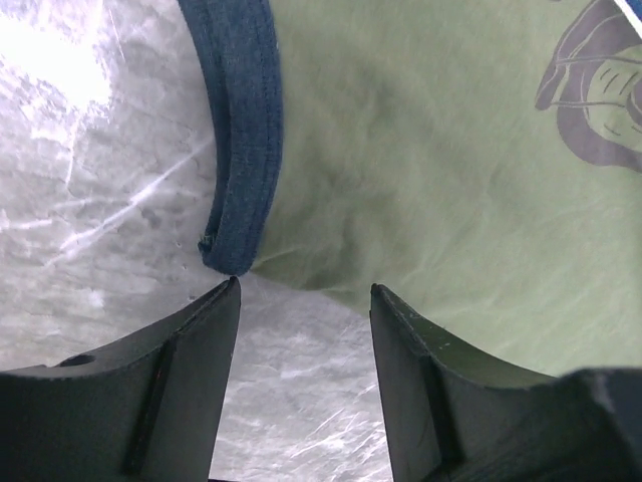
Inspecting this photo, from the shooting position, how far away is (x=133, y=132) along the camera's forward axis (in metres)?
0.121

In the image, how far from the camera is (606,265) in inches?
8.87

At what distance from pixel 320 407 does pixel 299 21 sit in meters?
0.191

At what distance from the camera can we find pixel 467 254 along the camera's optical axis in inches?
7.44

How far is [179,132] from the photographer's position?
0.124 m

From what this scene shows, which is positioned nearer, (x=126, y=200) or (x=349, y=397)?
(x=126, y=200)

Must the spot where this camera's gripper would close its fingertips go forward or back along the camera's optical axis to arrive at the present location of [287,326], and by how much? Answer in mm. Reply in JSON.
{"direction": "forward", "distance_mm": 33}

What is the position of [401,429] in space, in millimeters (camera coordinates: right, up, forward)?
(20, -44, 93)

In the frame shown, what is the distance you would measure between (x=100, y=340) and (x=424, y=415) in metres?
0.139

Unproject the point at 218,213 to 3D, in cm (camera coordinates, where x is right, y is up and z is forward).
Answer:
(-3.6, 1.1, 14.1)

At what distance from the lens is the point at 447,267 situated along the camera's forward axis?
0.623 feet

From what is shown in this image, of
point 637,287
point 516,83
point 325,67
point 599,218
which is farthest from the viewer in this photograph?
point 637,287

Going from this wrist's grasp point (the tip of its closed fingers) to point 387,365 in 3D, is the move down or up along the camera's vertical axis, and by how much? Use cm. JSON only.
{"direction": "down", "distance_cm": 1.7}

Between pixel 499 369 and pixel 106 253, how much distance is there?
13.0 cm

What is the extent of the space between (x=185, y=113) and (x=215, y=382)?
0.272 feet

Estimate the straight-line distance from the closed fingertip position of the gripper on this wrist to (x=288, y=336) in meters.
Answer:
0.047

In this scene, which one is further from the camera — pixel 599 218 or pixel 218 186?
pixel 599 218

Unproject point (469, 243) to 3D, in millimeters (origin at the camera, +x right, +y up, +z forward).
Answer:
(71, 0, 185)

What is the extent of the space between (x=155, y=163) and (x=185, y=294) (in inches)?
2.19

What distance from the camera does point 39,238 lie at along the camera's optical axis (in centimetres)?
13.0

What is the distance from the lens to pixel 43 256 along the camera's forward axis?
134 millimetres

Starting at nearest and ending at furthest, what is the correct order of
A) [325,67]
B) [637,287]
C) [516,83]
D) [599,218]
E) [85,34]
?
[85,34]
[325,67]
[516,83]
[599,218]
[637,287]

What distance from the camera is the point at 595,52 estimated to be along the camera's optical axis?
0.491ft

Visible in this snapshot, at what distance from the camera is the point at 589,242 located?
0.210m

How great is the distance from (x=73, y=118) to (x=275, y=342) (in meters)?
0.122

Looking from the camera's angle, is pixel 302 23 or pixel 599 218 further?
pixel 599 218

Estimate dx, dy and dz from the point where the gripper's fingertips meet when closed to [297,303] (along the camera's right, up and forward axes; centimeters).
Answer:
(-0.4, -0.9, 2.7)
